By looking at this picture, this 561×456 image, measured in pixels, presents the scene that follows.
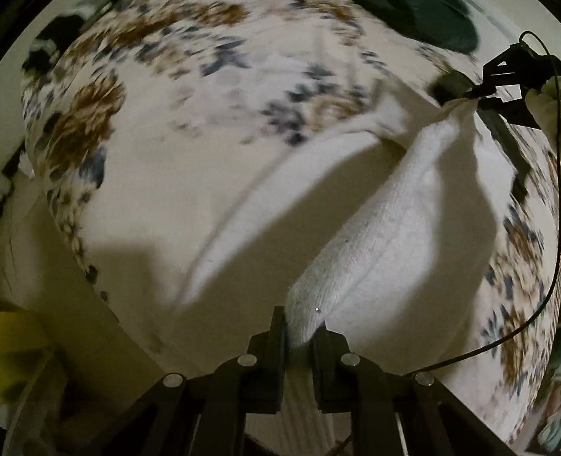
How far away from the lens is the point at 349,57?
33.5 cm

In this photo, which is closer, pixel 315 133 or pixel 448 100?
pixel 315 133

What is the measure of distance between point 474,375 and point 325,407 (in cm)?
32.8

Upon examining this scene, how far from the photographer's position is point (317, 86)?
277mm

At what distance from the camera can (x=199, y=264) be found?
20.1 cm

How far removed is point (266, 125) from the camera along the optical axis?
0.241 m

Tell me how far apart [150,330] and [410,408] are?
20.6 centimetres

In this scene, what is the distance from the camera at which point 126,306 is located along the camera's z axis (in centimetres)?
18.2

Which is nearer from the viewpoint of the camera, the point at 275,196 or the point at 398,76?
the point at 275,196

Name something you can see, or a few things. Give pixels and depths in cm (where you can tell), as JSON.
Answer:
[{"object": "white garment", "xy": [392, 234]}, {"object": "dark green cloth", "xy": [423, 17]}, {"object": "floral bedspread", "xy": [175, 80], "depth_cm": 24.0}]

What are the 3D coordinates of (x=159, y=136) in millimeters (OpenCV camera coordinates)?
(-132, -101, 225)

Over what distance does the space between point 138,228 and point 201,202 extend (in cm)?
6.8

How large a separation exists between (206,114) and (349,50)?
12.41 inches

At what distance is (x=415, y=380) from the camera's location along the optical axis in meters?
0.056

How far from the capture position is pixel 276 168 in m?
0.226

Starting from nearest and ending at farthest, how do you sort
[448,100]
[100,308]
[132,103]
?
[100,308] < [132,103] < [448,100]

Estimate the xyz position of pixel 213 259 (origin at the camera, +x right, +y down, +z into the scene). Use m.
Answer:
(-0.058, 0.027, 0.202)

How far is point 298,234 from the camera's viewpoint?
216mm
